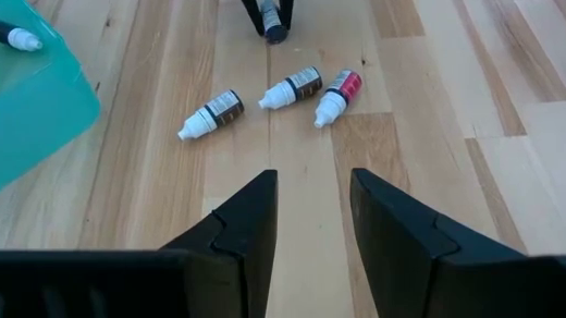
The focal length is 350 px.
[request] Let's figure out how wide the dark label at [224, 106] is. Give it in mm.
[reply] That'd be about 22 mm.
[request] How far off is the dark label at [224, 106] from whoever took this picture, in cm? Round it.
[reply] Somewhere near 24 cm.
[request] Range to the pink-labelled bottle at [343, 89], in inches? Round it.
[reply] The pink-labelled bottle at [343, 89] sits about 10 in away.
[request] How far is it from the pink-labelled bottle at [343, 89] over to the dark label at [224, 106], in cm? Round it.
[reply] Approximately 8 cm.
